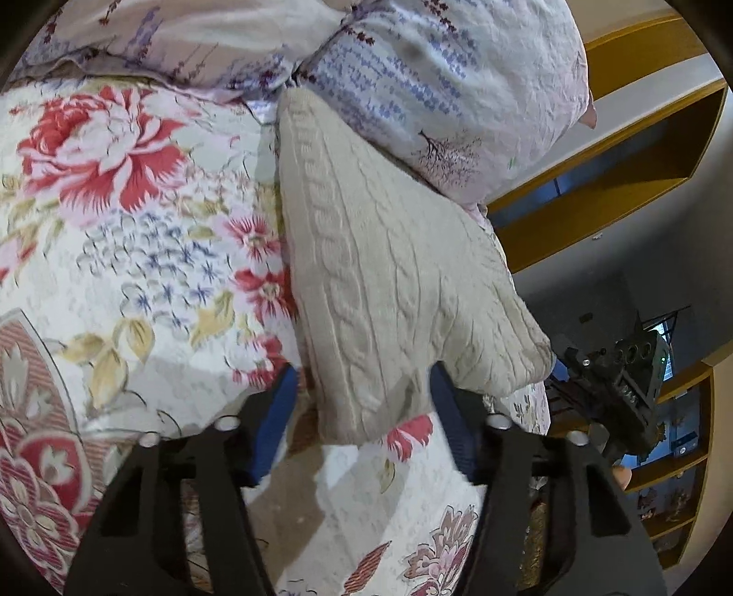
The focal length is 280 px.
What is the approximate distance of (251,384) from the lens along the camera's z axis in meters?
0.112

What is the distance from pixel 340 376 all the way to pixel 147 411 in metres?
0.081

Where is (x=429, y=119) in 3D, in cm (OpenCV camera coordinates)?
(7.4, -20.7, 27.0)

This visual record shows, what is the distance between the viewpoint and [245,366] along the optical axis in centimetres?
11.3

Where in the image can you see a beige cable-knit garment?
[376,275]

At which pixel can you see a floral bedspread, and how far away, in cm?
(138, 257), 9.2 cm

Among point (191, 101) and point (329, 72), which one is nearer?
point (191, 101)

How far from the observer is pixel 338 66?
0.658 ft

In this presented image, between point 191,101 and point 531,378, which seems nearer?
point 191,101

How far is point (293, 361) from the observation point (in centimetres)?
13.2

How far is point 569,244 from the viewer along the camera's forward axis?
1.302m

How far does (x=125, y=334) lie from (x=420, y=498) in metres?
0.189

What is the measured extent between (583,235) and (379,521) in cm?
174.8

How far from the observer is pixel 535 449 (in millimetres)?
63

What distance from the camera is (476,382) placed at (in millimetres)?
175

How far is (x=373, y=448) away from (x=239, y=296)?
0.108 m

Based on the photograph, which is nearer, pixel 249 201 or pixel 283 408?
pixel 283 408

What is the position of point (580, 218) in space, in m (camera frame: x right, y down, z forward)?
(1.254, -0.471, 1.238)

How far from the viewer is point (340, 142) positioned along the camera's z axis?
0.168 metres
